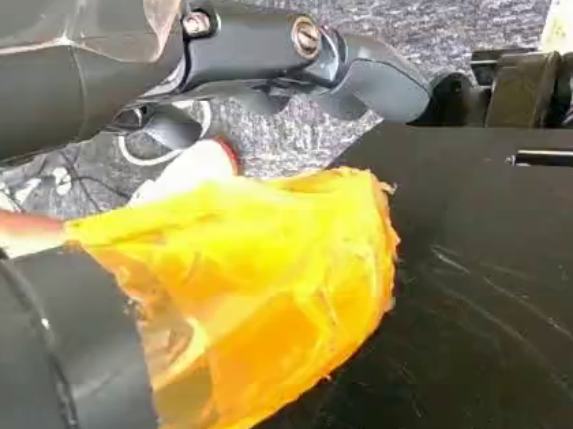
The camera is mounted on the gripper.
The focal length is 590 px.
How much distance separates the camera from point 479,315?
A) 5.5 centimeters
B) 10.9 centimeters
B) 10.9 centimeters
Okay, point 475,349 versus point 494,151: which one's closer to the camera?
A) point 475,349
B) point 494,151
A) point 475,349
Say the depth of point 386,383.
A) 18.0 centimeters
B) 5.6 centimeters
C) 3.1 centimeters
D) 10.0 centimeters
D) 10.0 centimeters
Distance from camera: which is greater, point 446,44 or point 542,147?
A) point 446,44
B) point 542,147
A) point 446,44
depth from camera for point 444,214
A) 14.4 centimeters
B) 25.5 centimeters
C) 8.1 centimeters
A) 14.4 centimeters
Can you measure point 386,383 to point 542,147?
A) 6.7 centimeters
B) 4.7 centimeters
C) 9.6 centimeters
D) 3.3 centimeters
C) 9.6 centimeters
how far apart point 494,151 and point 479,315
A) 7.3 centimeters
B) 15.6 centimeters
A) 7.3 centimeters
